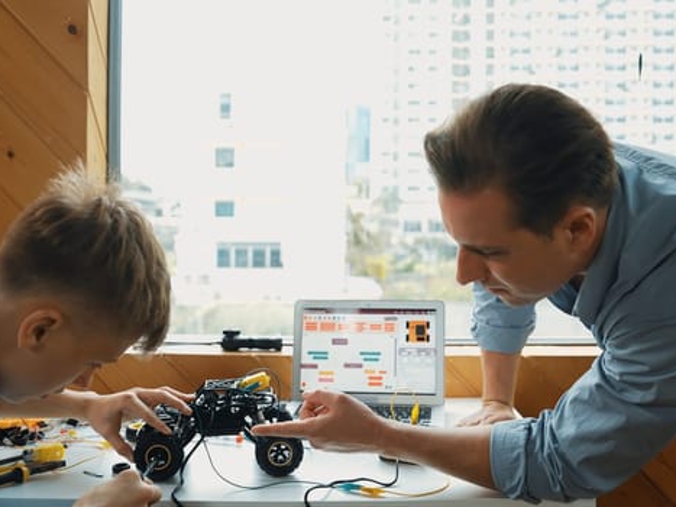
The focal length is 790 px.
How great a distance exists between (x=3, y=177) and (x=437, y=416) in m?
1.24

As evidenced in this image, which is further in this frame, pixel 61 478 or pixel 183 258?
pixel 183 258

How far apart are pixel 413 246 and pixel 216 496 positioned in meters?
1.10

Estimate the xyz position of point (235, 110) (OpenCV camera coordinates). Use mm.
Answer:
(-294, -408, 2252)

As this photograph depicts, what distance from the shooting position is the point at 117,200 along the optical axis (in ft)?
3.43

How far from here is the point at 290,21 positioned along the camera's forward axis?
226cm

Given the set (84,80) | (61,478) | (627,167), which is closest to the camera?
(627,167)

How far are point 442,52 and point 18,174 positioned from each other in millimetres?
1202

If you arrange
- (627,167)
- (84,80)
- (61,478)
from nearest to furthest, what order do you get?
(627,167)
(61,478)
(84,80)

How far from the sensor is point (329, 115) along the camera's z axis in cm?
226

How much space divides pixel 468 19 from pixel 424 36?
14cm

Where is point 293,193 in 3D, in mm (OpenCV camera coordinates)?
(-128, -172, 2254)

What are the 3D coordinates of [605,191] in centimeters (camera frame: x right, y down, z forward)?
(38, -9, 110)

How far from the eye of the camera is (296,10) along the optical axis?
2.27 metres

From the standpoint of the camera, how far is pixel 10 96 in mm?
2014

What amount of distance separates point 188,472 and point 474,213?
2.43ft

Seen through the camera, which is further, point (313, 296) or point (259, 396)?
point (313, 296)

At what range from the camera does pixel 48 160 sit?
202 cm

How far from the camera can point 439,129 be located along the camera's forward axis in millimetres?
1153

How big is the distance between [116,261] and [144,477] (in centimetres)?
50

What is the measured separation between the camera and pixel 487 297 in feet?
5.31

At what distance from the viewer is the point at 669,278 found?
3.43ft
